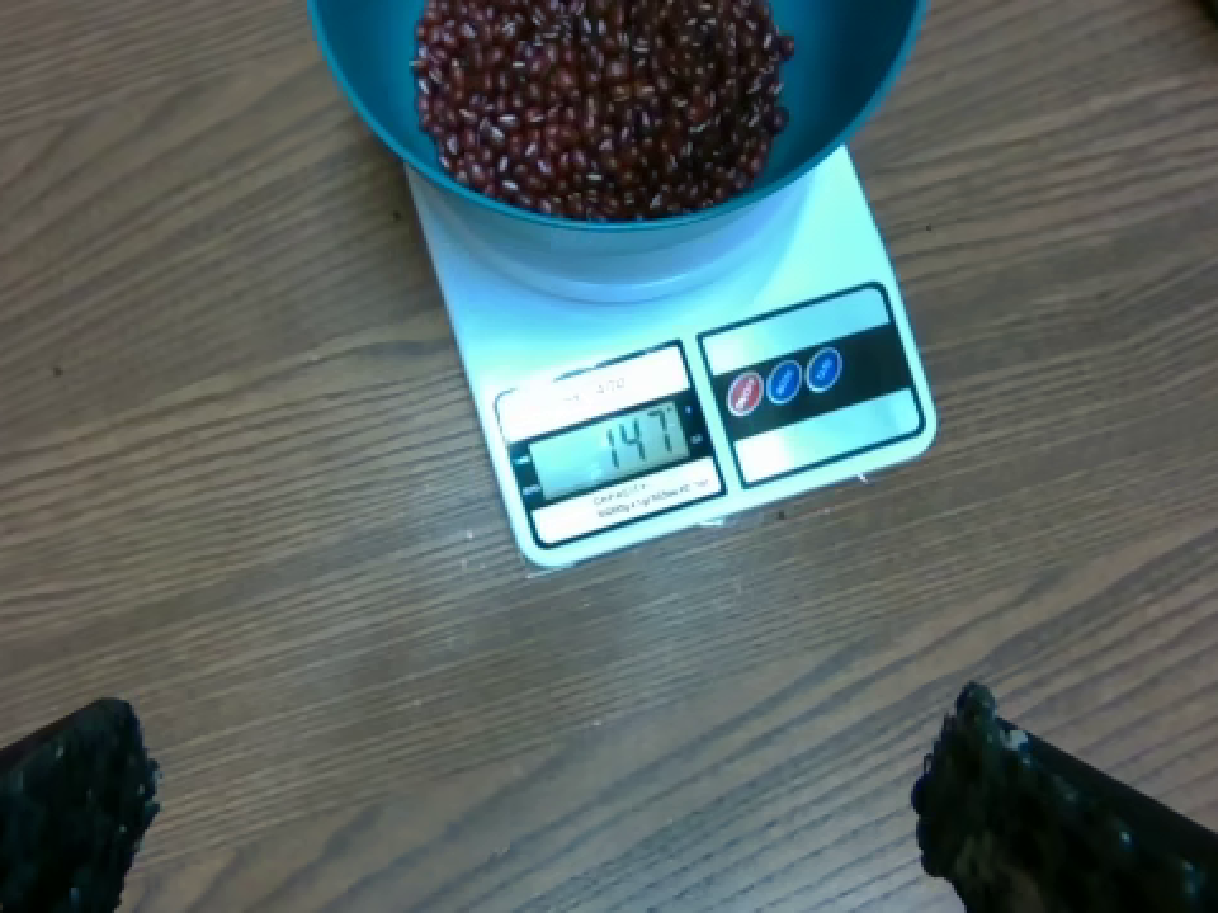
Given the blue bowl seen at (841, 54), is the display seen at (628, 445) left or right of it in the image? Left
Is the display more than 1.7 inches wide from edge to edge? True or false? False
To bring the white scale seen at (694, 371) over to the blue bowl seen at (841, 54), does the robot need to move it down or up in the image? Up
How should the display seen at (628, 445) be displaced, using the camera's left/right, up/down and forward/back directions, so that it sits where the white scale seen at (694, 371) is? Right 1 inch, up 1 inch and forward 0 inches
